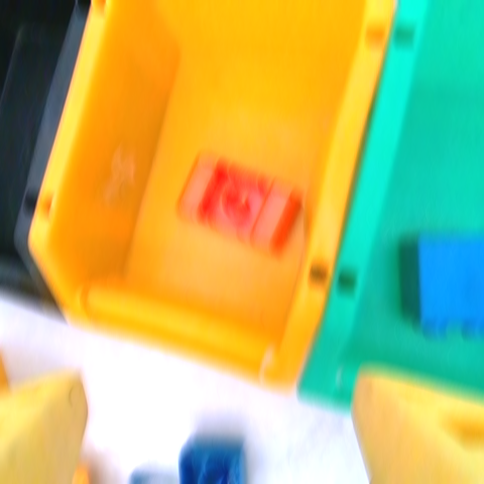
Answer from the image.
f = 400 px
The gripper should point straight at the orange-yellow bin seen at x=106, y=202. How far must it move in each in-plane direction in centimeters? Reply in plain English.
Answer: The horizontal and vertical correction to target the orange-yellow bin seen at x=106, y=202 is 5.5 centimetres left and 0.4 centimetres up.
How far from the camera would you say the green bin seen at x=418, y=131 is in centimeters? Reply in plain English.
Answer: The picture puts the green bin seen at x=418, y=131 at a depth of 20.5 centimetres.
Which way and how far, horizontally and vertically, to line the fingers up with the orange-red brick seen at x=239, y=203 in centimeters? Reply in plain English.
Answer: To aim the arm at the orange-red brick seen at x=239, y=203, jog it 1.2 centimetres right and 0.0 centimetres up.
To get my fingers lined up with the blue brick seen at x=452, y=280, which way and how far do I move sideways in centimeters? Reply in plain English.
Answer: To be in line with the blue brick seen at x=452, y=280, the fingertips should slide 10.1 centimetres right.
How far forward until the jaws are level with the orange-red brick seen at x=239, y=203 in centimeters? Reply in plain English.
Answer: The forward distance from the fingertips along the gripper's axis to the orange-red brick seen at x=239, y=203 is 12.6 centimetres.
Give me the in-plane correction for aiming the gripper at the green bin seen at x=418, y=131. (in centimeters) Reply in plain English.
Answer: The lateral and vertical move bringing the gripper in line with the green bin seen at x=418, y=131 is 10.6 centimetres right and 3.4 centimetres up.
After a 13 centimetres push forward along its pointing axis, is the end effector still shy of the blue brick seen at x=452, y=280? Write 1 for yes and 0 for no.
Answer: 0
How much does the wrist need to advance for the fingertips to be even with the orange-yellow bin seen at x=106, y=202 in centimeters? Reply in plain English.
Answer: To be level with the orange-yellow bin seen at x=106, y=202, the gripper must still advance 11.7 centimetres.
